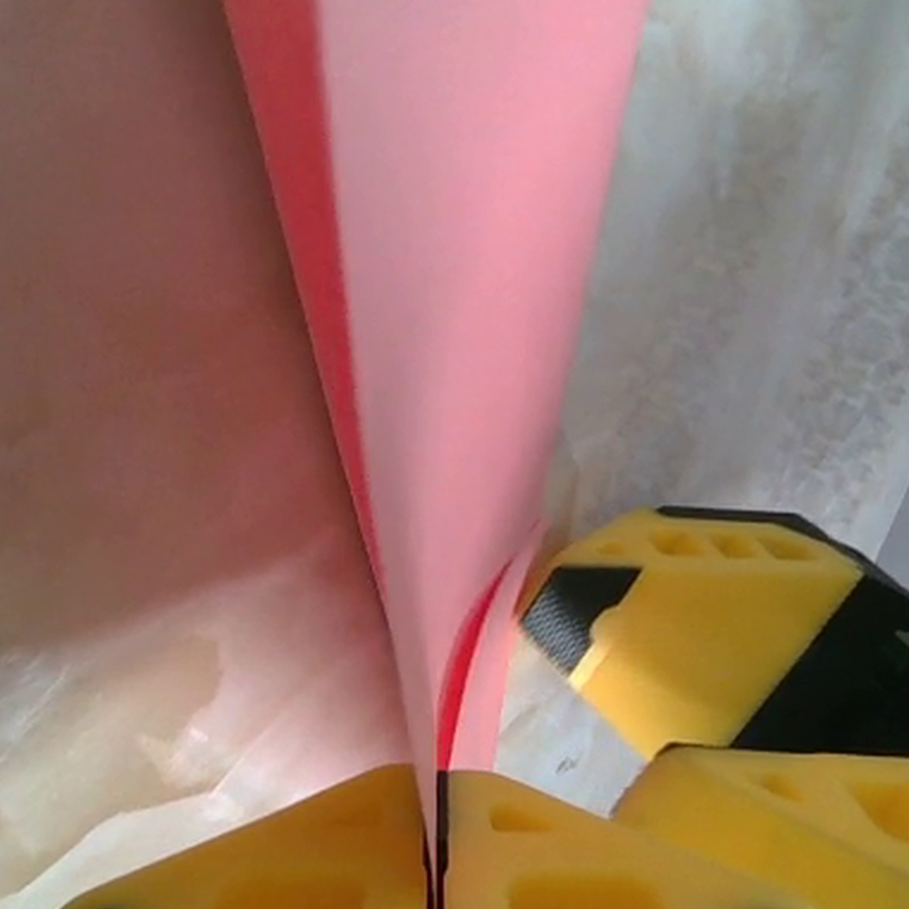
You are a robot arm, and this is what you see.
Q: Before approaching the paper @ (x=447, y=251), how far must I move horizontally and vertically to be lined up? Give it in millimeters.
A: 1mm right, 47mm up
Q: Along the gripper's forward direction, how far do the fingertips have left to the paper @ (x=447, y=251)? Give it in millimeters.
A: 40mm
